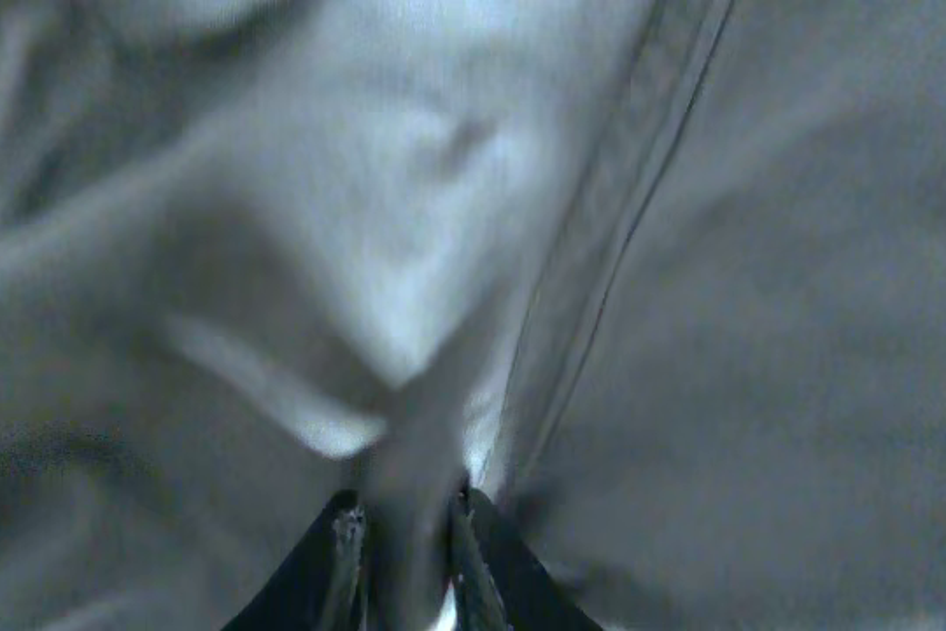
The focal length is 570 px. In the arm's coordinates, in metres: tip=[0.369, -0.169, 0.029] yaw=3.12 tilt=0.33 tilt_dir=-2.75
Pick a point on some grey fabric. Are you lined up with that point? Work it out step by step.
Grey fabric: pixel (295, 251)
Where the gripper would land: (375, 454)
Offset right in the image ≈ -0.013 m
Offset up in the image ≈ 0.039 m
Image right, in the arm's axes = (cos(yaw), sin(yaw)) = (cos(3.12), sin(3.12)) = (-1.000, 0.022)
Image up, in the arm's axes = (-sin(yaw), cos(yaw)) = (-0.022, -1.000)
Move = offset right × image right + offset up × image up = -0.013 × (-1.000, 0.022) + 0.039 × (-0.022, -1.000) = (0.012, -0.039) m
Goal = tip + move = (0.369, -0.169) + (0.012, -0.039) = (0.381, -0.208) m
Length of the move = √(0.012² + (-0.039)²) = 0.041 m
Lined up (within 0.02 m)? 0.041 ≥ 0.02, so no
